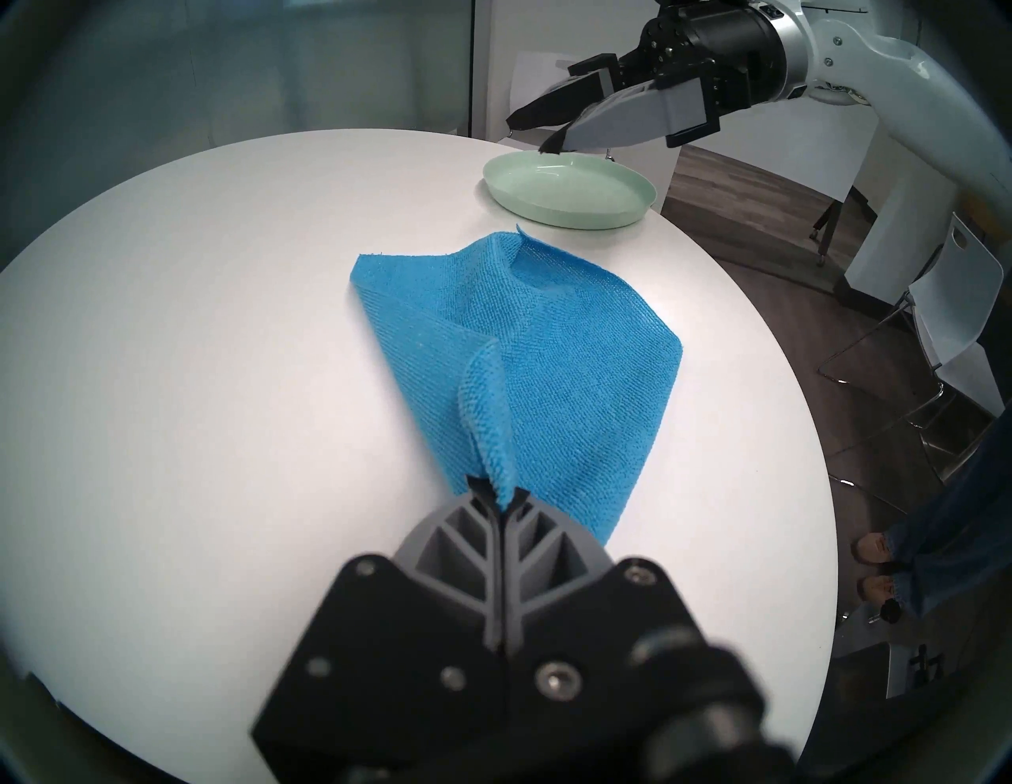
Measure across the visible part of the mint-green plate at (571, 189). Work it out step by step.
Actual size ≈ 17.9 cm
Edges: (485, 181), (655, 198)
Size in pixels = √((655 - 485)² + (198 - 181)²) = 171 px
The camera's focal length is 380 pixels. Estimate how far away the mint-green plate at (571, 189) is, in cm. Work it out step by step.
Depth = focal length · actual size / size in pixels = 380 · 17.9 / 171 = 39.8 cm
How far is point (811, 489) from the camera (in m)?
0.183
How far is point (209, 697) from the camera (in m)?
0.107
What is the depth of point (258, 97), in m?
0.717
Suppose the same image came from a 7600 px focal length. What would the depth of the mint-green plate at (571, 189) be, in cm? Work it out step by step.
Depth = focal length · actual size / size in pixels = 7600 · 17.9 / 171 = 795.6 cm
